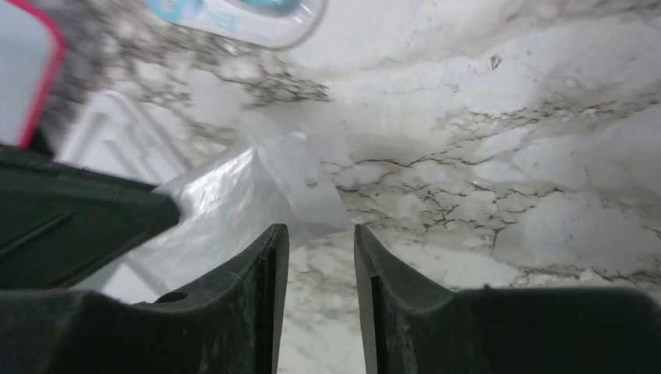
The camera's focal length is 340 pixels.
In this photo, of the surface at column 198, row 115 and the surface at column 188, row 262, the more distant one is the surface at column 198, row 115.
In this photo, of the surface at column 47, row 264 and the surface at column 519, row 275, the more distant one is the surface at column 519, row 275.
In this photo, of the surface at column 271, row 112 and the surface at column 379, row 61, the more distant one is the surface at column 271, row 112.
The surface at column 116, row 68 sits 0.300 metres from the camera.
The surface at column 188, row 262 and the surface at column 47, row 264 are 0.050 metres apart.
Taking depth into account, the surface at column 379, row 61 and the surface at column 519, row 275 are 0.159 metres apart.
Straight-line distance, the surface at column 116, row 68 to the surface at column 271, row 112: 0.165 metres.
